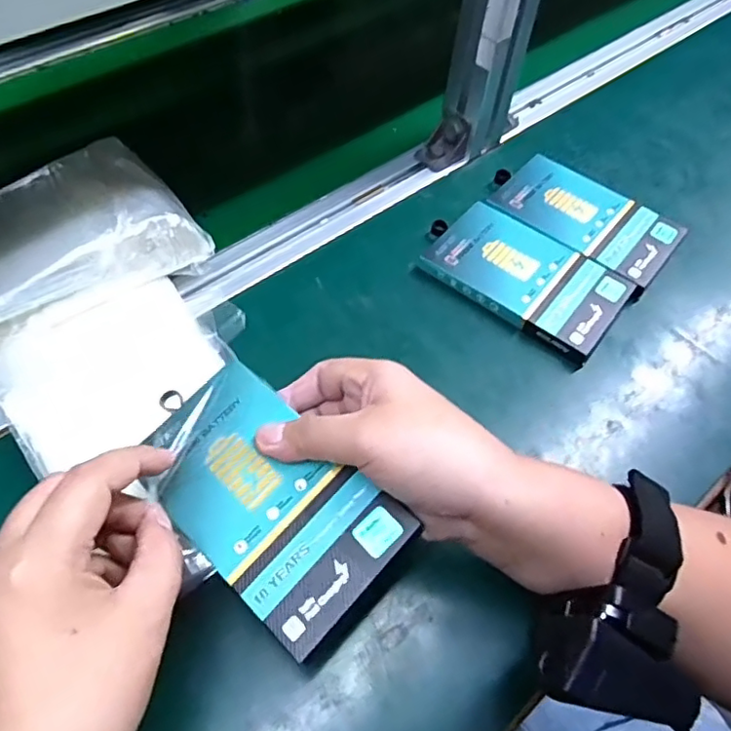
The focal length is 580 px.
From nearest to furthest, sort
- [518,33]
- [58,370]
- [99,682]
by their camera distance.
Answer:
[99,682]
[58,370]
[518,33]

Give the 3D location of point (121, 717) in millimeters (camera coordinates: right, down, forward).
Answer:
(-85, 123, 203)

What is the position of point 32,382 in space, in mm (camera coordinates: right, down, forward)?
(-194, 10, 339)

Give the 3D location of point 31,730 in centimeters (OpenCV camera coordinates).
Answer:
(-10.5, 11.5, 18.3)

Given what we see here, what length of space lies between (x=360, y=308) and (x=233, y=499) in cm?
18.2

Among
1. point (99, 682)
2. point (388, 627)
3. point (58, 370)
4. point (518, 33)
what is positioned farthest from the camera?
point (518, 33)

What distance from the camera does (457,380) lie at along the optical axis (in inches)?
14.91

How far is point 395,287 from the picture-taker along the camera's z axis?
0.42 metres

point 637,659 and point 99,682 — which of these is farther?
point 637,659

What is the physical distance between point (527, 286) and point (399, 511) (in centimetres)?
21.5

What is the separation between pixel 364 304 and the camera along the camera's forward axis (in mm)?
415

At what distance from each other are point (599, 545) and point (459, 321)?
19.8 centimetres

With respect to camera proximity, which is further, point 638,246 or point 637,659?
point 638,246

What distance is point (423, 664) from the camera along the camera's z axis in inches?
11.32

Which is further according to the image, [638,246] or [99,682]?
[638,246]

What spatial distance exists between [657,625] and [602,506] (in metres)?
0.05

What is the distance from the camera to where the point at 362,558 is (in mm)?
257

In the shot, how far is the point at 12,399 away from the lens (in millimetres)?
332

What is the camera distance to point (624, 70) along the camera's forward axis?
57.9 cm

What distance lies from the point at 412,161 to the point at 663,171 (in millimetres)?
215

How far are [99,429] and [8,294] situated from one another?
0.10 m

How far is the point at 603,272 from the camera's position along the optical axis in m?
0.42

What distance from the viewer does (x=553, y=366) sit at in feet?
1.30
